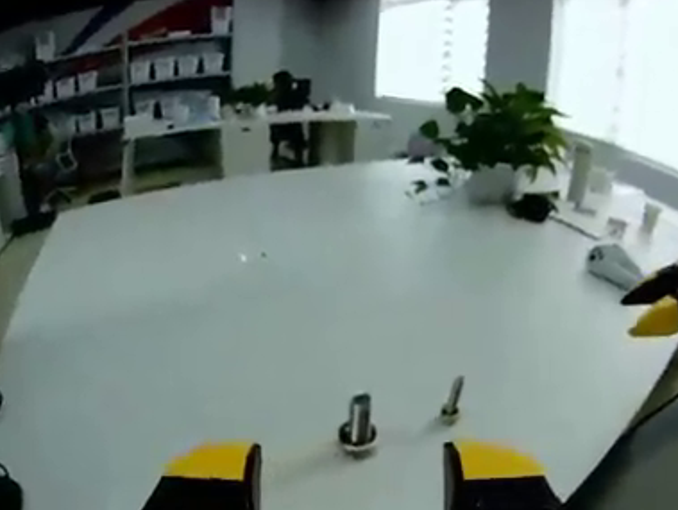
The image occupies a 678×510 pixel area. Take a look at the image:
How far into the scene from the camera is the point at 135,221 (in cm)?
86.5

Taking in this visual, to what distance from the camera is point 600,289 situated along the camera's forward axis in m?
0.607

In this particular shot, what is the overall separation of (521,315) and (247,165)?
2841 mm

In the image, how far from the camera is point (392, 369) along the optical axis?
1.408 ft

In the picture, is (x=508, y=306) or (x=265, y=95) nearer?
(x=508, y=306)

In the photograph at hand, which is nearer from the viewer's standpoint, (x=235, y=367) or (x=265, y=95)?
(x=235, y=367)

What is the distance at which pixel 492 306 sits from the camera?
0.552 m

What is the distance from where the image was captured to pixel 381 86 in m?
4.389

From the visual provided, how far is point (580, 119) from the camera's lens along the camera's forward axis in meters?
2.215

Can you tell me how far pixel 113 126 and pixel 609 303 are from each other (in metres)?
5.539

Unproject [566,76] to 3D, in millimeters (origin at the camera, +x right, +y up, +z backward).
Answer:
(1666, 1358, -2225)

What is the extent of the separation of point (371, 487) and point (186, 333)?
31.7 cm

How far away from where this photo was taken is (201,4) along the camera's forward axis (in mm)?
4555

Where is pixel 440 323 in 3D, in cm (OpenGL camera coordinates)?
(14.4, -9.5, -51.6)

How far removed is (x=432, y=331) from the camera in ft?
1.628

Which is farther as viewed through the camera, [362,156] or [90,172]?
[90,172]

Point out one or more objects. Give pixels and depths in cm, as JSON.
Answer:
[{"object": "big white table", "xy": [215, 306], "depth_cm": 54.0}]

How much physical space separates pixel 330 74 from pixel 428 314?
564.6 centimetres
